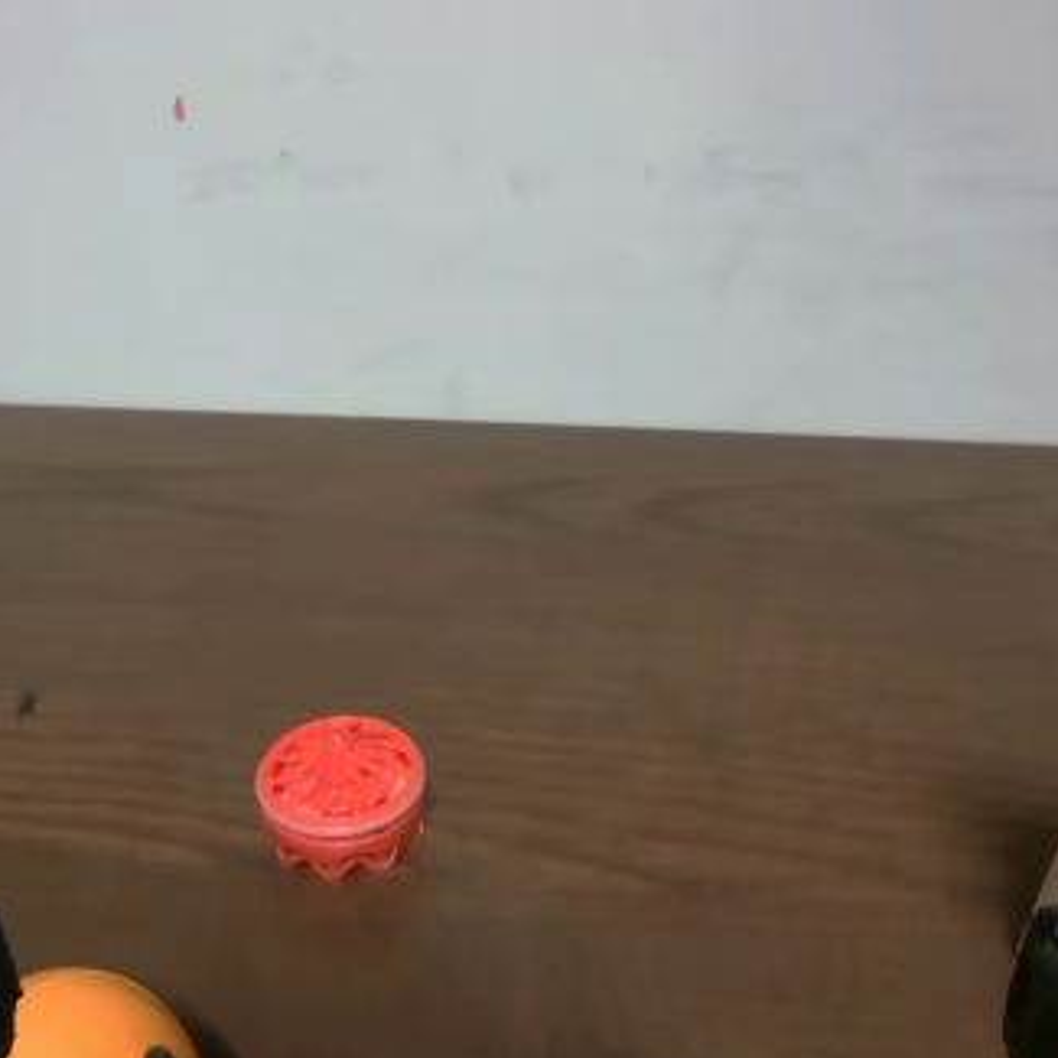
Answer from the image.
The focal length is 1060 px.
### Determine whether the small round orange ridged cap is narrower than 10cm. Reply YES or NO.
YES

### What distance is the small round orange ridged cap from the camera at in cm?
32.6

